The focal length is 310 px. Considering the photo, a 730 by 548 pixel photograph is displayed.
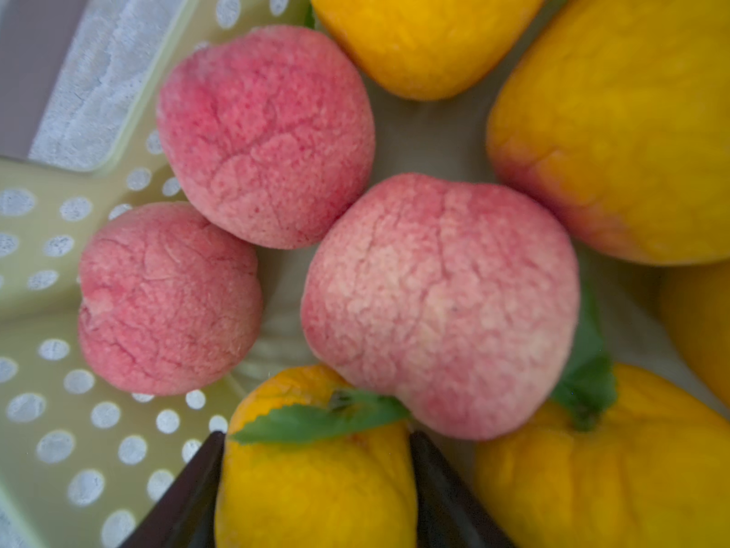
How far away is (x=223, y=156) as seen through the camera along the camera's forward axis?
0.241 ft

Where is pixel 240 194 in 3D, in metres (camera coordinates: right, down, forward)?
(-0.034, -0.020, 0.078)

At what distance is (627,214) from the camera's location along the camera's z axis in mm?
73

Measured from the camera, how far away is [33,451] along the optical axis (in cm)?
7.7

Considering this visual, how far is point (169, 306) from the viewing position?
0.281 ft

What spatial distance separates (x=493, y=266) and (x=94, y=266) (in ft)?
0.363

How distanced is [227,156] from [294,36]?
0.034 metres

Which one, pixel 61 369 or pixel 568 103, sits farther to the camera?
pixel 61 369

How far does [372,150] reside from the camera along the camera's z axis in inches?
3.80

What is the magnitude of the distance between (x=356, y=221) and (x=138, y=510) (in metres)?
0.106

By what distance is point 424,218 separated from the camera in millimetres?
70

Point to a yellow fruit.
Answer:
(314, 488)

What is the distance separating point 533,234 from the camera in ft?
0.233

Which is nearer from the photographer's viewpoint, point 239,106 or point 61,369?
point 239,106

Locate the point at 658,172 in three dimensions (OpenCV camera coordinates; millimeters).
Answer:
(55, -18, 67)

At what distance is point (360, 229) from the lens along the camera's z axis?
75 millimetres

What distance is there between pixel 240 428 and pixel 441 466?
0.162ft
